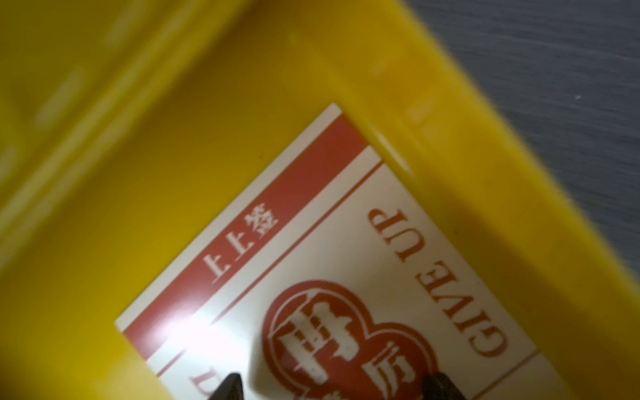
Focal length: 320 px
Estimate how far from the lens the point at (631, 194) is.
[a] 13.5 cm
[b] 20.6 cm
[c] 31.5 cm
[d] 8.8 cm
[a]

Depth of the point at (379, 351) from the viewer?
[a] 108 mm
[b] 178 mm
[a]

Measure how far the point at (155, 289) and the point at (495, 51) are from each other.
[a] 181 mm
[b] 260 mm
[a]

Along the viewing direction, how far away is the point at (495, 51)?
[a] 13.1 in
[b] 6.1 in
[b]

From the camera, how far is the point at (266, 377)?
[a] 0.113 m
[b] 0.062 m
[a]

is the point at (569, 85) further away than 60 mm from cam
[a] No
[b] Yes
[b]

